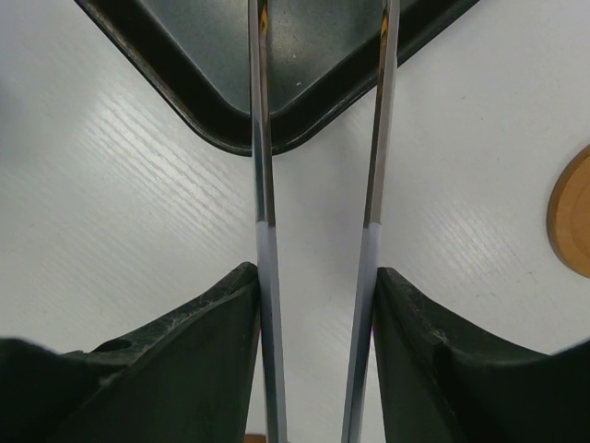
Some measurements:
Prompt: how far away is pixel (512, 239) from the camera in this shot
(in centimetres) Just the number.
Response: 22

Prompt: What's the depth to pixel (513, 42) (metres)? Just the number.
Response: 0.19

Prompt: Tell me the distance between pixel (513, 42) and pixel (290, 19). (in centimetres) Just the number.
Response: 11

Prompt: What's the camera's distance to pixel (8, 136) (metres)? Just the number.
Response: 0.20

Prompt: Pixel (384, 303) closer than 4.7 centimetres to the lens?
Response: No

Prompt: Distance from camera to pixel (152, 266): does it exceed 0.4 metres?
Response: No

